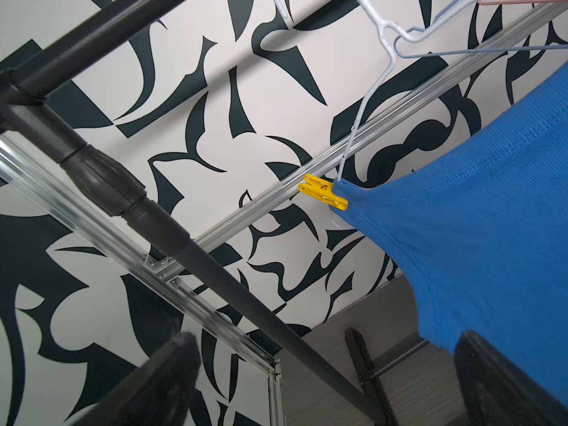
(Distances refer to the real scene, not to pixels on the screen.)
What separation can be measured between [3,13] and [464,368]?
61.8cm

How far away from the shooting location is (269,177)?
22.33 inches

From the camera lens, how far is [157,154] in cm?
52.1

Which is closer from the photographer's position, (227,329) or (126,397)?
(126,397)

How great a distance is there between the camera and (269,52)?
1.495 ft

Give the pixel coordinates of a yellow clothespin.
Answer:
(323, 192)

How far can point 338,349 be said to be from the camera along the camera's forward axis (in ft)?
2.304

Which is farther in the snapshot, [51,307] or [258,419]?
[258,419]

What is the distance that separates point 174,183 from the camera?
0.551 m

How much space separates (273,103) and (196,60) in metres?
0.138

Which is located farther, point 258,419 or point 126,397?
point 258,419

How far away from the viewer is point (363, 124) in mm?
535

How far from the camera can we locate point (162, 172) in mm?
539

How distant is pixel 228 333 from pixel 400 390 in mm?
418

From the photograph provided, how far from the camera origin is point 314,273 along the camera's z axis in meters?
0.710

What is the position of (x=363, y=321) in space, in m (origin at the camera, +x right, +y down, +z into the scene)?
(0.210, 0.263, 0.707)

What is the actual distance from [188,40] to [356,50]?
0.285 meters

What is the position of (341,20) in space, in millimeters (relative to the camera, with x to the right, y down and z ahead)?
(100, -312, 443)
